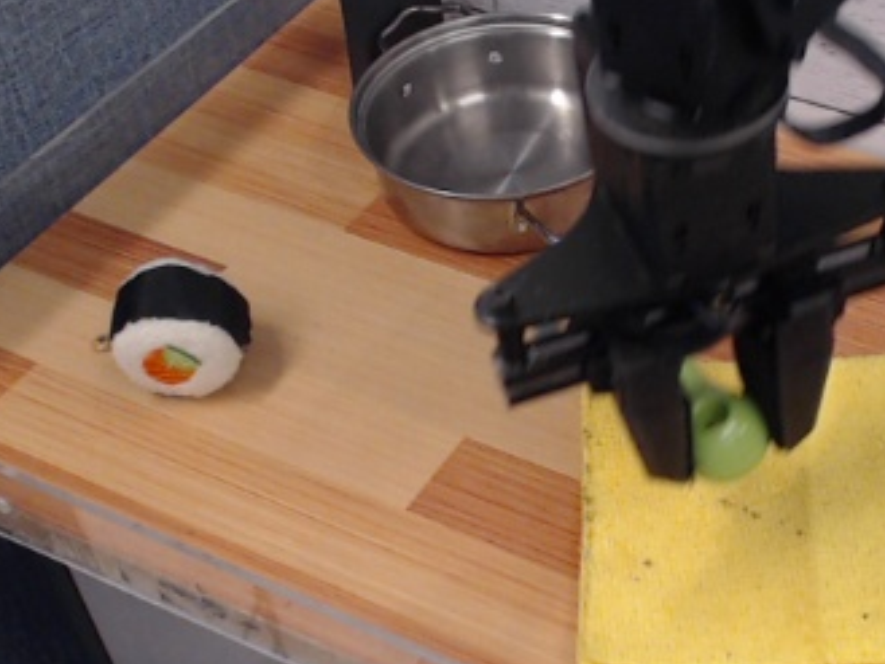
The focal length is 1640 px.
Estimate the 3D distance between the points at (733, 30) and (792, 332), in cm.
8.6
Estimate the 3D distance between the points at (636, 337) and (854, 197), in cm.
5.7
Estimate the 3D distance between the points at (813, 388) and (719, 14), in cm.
11.5
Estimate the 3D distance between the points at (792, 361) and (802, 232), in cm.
3.3
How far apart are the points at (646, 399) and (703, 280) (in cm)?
3.2
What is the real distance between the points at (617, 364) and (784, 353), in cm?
4.1
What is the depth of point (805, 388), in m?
0.382
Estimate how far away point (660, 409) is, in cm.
36.8
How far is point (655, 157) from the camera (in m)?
0.313
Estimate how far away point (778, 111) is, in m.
0.316
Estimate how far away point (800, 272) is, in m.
0.366
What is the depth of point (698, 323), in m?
0.366
